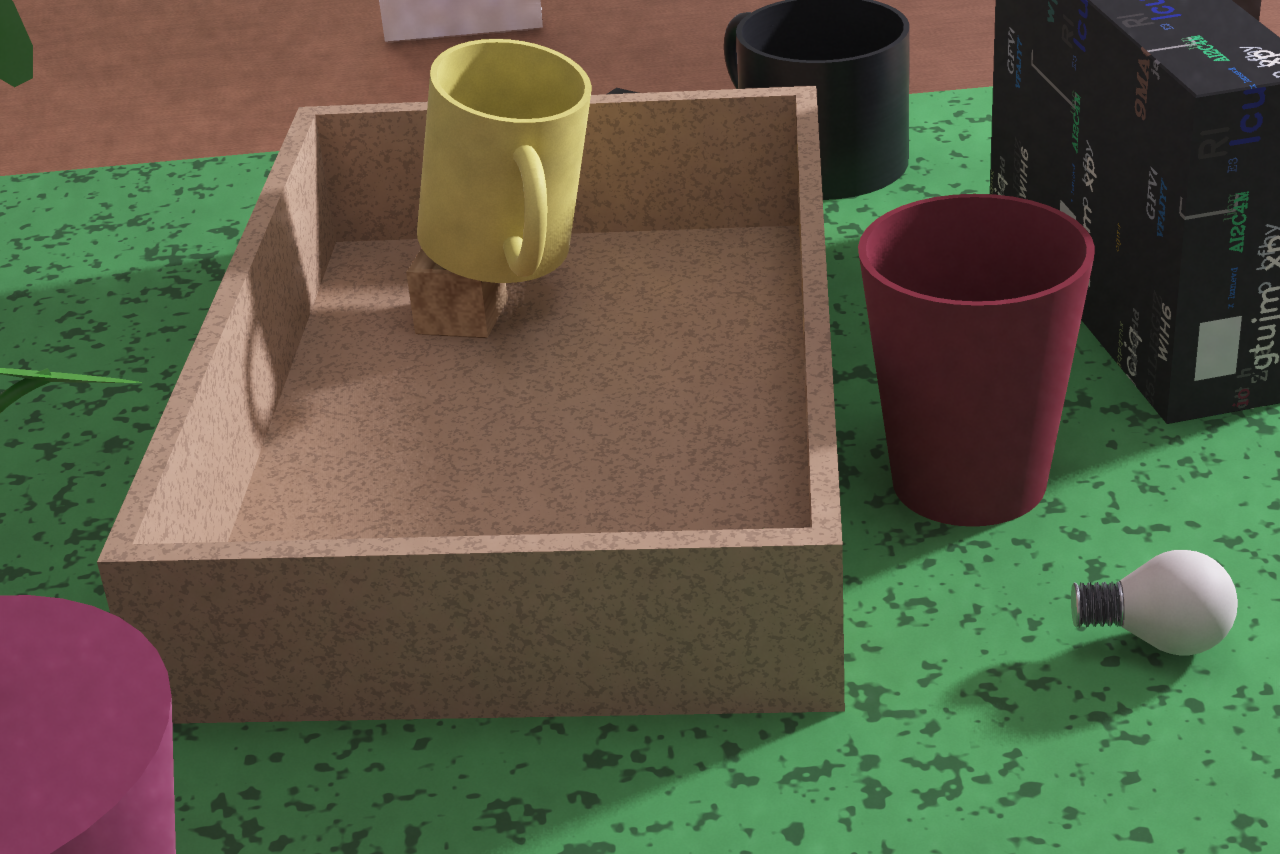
Q1. How much is the distance from the bulb at (1164,602) to the cup at (973,357)?
A1. They're about 12 centimetres apart.

Q2. depth check: the mug at (502,159) vs the bulb at (1164,602), which is farther
A2. Probably the mug.

Q3. Find the depth of the cup at (973,357).
A3. Its depth is about 77 centimetres.

Q4. Looking at this photo, would you say the spot at pixel (698,236) is nearer to the camera than the spot at pixel (181,70)?
A4. yes

Q5. Relative to the camera, is the spot at pixel (319,18) farther off than the spot at pixel (554,223)?
A5. yes

Q6. Distance to the spot at pixel (601,82) exceeds distance to the spot at pixel (322,588) by how much?
A6. 220 centimetres farther.

Q7. Find the depth of the spot at pixel (391,92).
A7. Around 294 centimetres.

